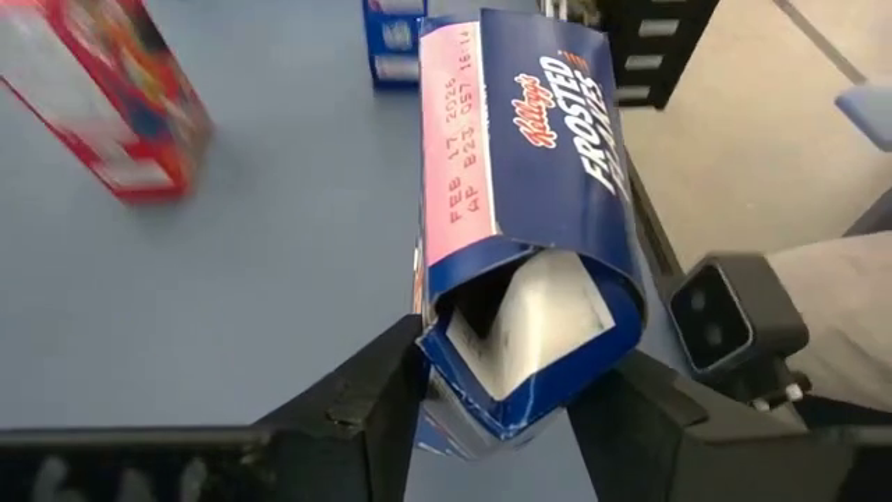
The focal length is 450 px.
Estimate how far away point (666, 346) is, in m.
0.227
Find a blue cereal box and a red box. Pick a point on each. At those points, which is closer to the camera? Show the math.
Blue cereal box: pixel (531, 297), depth ≈ 6.9 cm
Red box: pixel (91, 70), depth ≈ 20.3 cm
Comparison: 6.9 < 20.3
Answer: blue cereal box
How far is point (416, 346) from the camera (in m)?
0.089
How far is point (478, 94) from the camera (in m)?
0.080
